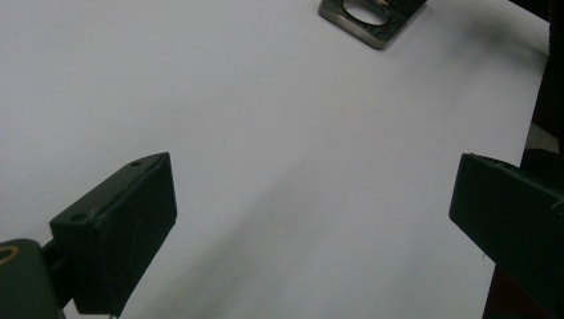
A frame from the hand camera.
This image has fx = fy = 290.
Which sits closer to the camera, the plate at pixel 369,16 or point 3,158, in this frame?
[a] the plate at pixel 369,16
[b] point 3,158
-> b
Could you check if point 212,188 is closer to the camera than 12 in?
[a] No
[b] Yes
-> b
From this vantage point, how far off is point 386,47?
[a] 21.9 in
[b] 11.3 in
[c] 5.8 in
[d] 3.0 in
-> b
